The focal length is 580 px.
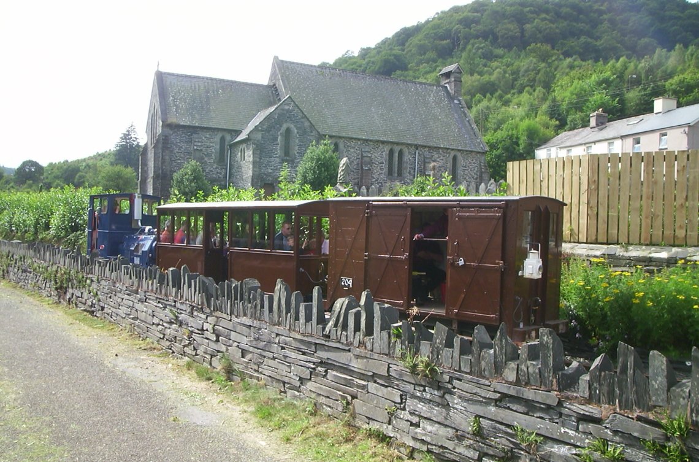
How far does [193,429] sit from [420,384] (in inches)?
111

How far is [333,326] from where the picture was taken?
21.4 feet

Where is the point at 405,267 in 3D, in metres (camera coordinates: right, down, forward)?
(0.79, 0.51, 8.18)

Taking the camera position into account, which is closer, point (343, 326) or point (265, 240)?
point (343, 326)

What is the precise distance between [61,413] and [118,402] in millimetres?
697

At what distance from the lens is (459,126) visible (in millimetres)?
46719

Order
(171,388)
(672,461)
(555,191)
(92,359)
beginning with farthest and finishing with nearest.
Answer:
(555,191)
(92,359)
(171,388)
(672,461)

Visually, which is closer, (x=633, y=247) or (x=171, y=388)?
(x=171, y=388)

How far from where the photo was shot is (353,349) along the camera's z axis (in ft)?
20.2

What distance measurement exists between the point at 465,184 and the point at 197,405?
1069 centimetres

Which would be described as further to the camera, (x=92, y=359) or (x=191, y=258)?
(x=191, y=258)

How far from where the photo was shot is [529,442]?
14.5ft

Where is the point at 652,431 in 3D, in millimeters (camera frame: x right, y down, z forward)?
(1957, 1294, 3730)

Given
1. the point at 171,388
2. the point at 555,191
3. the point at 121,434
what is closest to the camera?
the point at 121,434

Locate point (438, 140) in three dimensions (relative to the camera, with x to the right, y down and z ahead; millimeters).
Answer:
(6815, -6885, 44156)

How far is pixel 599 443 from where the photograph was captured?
3977mm

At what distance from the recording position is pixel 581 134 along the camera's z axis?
53.5 meters

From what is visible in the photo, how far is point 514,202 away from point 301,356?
3210mm

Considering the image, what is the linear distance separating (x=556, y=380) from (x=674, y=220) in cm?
731

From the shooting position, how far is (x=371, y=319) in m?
6.13

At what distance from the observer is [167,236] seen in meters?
13.4

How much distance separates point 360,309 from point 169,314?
509cm

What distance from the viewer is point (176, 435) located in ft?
20.7
